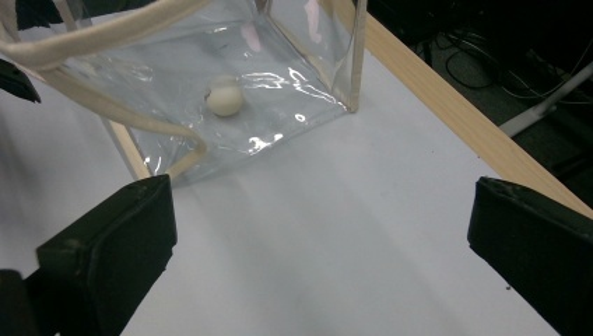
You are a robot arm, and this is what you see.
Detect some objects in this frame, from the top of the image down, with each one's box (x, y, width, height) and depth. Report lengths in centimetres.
1. clear plastic bag: [0, 0, 366, 179], 34.8 cm
2. white ball: [204, 76, 39, 40], 33.4 cm

